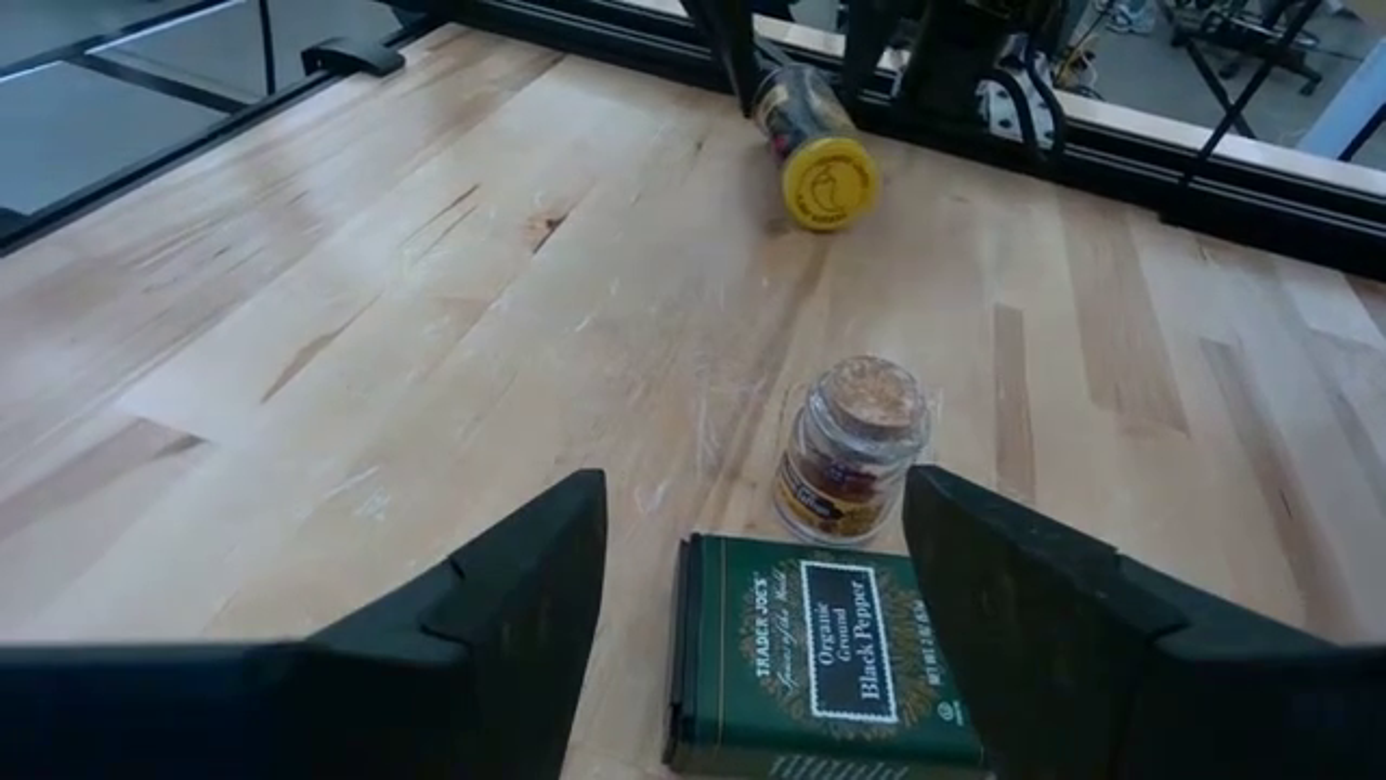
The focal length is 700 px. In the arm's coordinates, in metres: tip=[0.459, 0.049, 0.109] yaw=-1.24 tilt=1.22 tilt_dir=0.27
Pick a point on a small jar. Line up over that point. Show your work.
Small jar: at (858, 436)
Where the gripper would land: (683, 729)
Error right in the picture ≈ 0.047 m
Error up in the picture ≈ 0.077 m
Picture right, in the arm's axes = (cos(yaw), sin(yaw)) = (cos(-1.24), sin(-1.24)) = (0.325, -0.946)
Picture up, in the arm's axes = (-sin(yaw), cos(yaw)) = (0.946, 0.325)
Move = error right · picture right + error up · picture up = 0.047 · (0.325, -0.946) + 0.077 · (0.946, 0.325) = (0.088, -0.019) m
Target = tip + move = (0.459, 0.049) + (0.088, -0.019) = (0.547, 0.030) m
Length of the move = √(0.088² + (-0.019)²) = 0.090 m
Already lined up (within 0.02 m)? 0.090 ≥ 0.02, so no
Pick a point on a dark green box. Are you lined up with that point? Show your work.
Dark green box: at (845, 716)
Where the gripper would land: (683, 729)
Error right in the picture ≈ 0.039 m
Error up in the picture ≈ 0.005 m
Picture right, in the arm's axes = (cos(yaw), sin(yaw)) = (cos(-1.24), sin(-1.24)) = (0.325, -0.946)
Picture up, in the arm's axes = (-sin(yaw), cos(yaw)) = (0.946, 0.325)
Move = error right · picture right + error up · picture up = 0.039 · (0.325, -0.946) + 0.005 · (0.946, 0.325) = (0.017, -0.035) m
Target = tip + move = (0.459, 0.049) + (0.017, -0.035) = (0.476, 0.014) m
Length of the move = √(0.017² + (-0.035)²) = 0.039 m
Lined up (within 0.02 m)? 0.039 ≥ 0.02, so no
